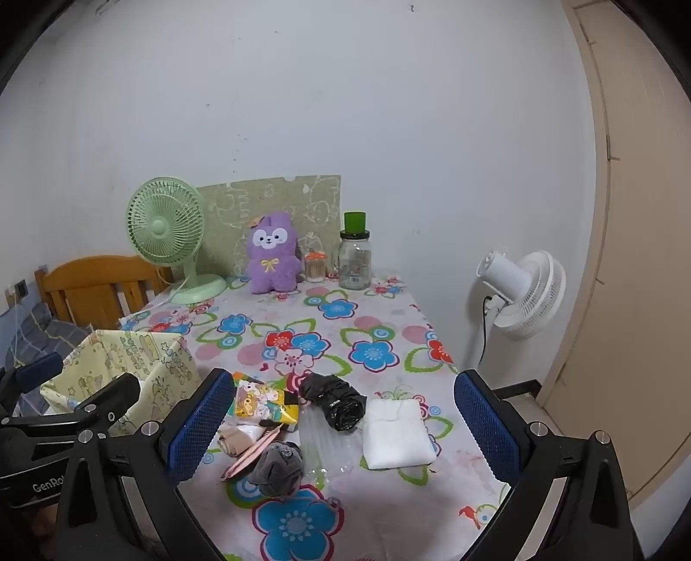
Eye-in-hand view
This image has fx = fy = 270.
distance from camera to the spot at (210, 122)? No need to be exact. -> I'd say 58 cm.
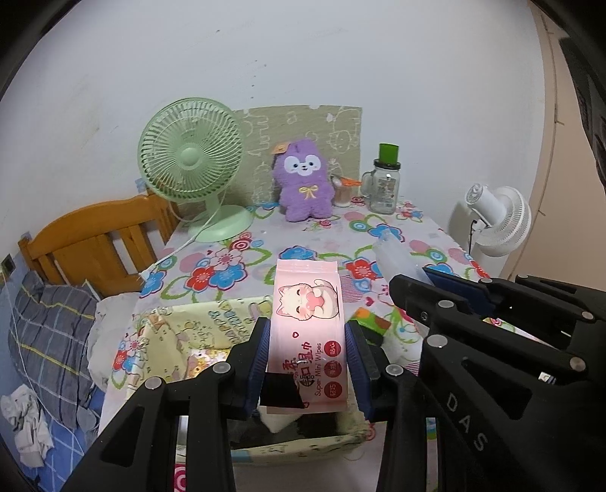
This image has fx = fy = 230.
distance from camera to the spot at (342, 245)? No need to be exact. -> I'd say 48 cm.
